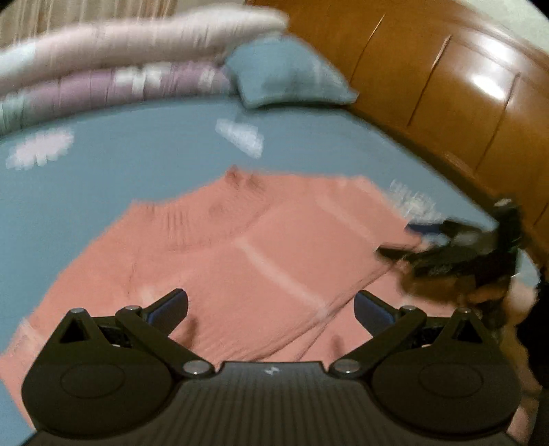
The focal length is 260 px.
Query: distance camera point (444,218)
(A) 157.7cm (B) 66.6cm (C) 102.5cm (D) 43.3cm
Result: (D) 43.3cm
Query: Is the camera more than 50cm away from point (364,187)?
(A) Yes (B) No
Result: (B) No
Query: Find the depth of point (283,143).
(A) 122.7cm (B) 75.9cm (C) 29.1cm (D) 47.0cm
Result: (D) 47.0cm
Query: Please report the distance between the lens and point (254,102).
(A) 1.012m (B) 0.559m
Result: (B) 0.559m
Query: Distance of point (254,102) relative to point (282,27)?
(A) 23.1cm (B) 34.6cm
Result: (B) 34.6cm
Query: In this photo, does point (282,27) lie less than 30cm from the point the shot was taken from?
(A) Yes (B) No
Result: (B) No
